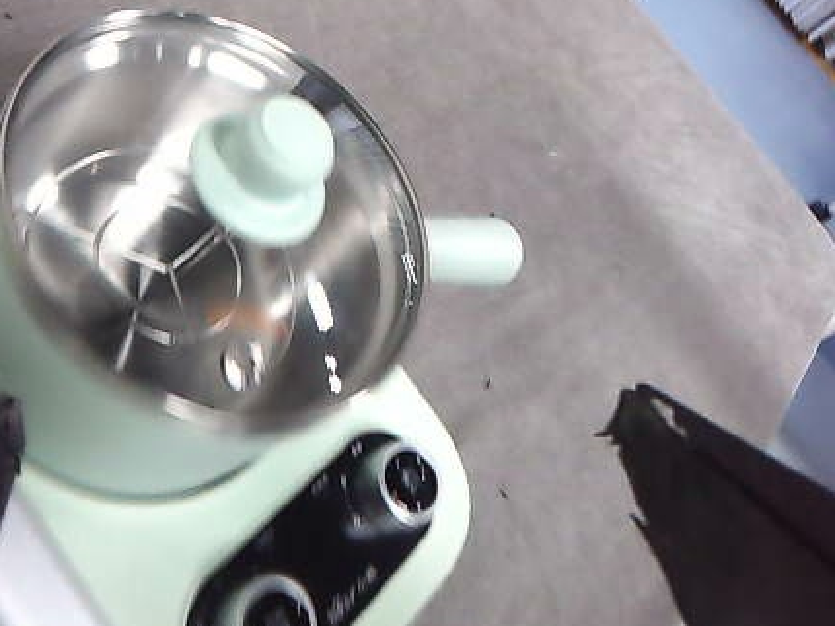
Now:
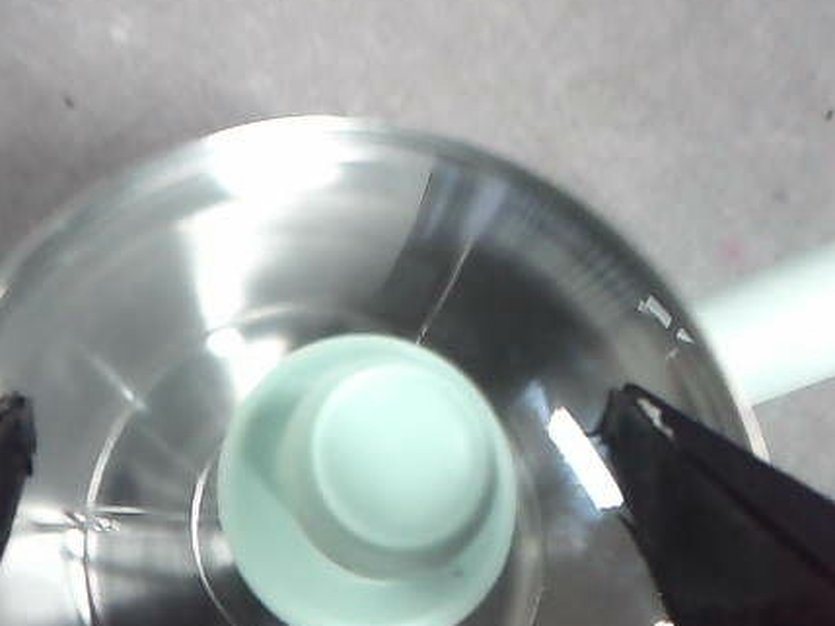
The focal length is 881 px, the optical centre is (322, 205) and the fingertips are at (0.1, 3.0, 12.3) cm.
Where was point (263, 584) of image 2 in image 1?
[209, 195]
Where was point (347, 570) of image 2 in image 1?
[252, 198]
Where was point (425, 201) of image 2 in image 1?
[297, 96]
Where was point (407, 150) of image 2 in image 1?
[295, 64]
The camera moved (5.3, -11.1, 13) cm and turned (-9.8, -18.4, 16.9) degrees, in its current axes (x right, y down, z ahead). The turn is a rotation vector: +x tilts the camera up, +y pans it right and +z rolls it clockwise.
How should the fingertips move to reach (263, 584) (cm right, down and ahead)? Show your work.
Same point in image 1: (209, 195)
Lens distortion: small
Corrected for the turn = (209, 195) rotated by (9.8, 18.4, -16.9) degrees = (471, 34)
Disparity in y = 34 - 584 = -550 px
Pixels from centre = 34 - 205 = -171 px
Depth = (focal length * move down - pixels from centre * move ahead) / disparity = (881 * (-11.1) - (-171) * 13) / (-550) = (-9779.1 - (-2223)) / (-550) = -7556.1 / (-550) = 13.7 cm
Right of the camera = (x - centre x) * depth / focal length = (263 - 322) * 13.7 / 881 = -0.9 cm
Down from the camera = (y - centre y) * depth / focal length = (584 - 205) * 13.7 / 881 = 5.9 cm
From the fingertips = (right, down, depth) - fingertips = (-0.9, 5.9, 13.7) - (0.1, 3.0, 12.3) = (-1.0, 2.9, 1.4) cm
Between the fingers? no
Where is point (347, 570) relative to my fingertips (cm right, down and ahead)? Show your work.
Same point in image 1: (252, 198)
Lens distortion: small
Corrected for the turn = (252, 198) rotated by (9.8, 18.4, -16.9) degrees = (515, 23)
Disparity in y = 23 - 570 = -547 px
Pixels from centre = 23 - 205 = -182 px
Depth = (focal length * move down - pixels from centre * move ahead) / disparity = (881 * (-11.1) - (-182) * 13) / (-547) = (-9779.1 - (-2366)) / (-547) = -7413.1 / (-547) = 13.6 cm
Right of the camera = (x - centre x) * depth / focal length = (347 - 322) * 13.6 / 881 = 0.4 cm
Down from the camera = (y - centre y) * depth / focal length = (570 - 205) * 13.6 / 881 = 5.6 cm
From the fingertips = (right, down, depth) - fingertips = (0.4, 5.6, 13.6) - (0.1, 3.0, 12.3) = (0.3, 2.6, 1.3) cm
Between the fingers? no
